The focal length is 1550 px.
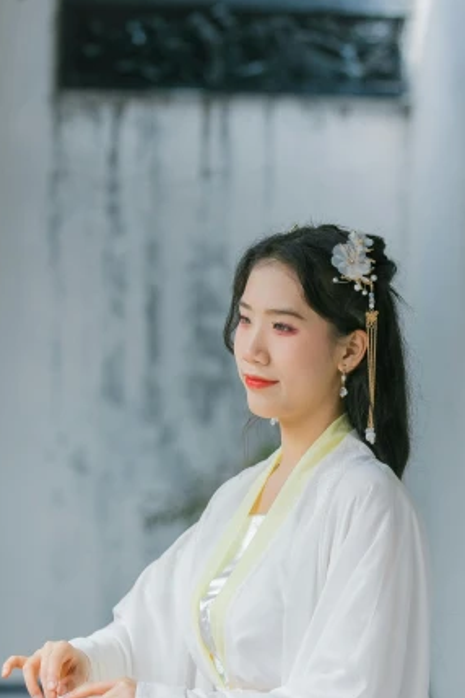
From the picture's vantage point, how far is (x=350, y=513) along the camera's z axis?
2229 mm

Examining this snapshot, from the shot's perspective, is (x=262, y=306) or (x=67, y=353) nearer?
(x=262, y=306)

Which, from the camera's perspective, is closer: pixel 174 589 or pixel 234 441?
pixel 174 589

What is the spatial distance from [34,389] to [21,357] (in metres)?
0.12

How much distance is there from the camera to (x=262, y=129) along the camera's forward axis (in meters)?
5.51

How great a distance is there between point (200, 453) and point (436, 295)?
103 centimetres

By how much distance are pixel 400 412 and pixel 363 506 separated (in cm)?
26

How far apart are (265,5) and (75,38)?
676 mm

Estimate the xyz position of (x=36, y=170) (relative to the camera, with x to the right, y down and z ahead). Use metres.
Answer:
(-0.69, -0.63, 5.46)

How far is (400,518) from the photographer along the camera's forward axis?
2.22 metres

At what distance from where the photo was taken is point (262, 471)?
2.57 m

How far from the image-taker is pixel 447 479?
525 cm

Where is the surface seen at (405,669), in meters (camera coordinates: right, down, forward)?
(0.24, 0.45, 2.17)

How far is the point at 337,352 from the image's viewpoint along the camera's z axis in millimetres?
2402

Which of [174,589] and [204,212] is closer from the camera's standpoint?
[174,589]

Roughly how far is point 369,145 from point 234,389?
3.29ft

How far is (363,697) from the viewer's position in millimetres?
2110

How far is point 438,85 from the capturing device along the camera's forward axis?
5.22 meters

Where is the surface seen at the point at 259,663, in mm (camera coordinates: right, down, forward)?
(39, 458, 2282)

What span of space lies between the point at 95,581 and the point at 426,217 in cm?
175

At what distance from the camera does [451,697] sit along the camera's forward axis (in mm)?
5152
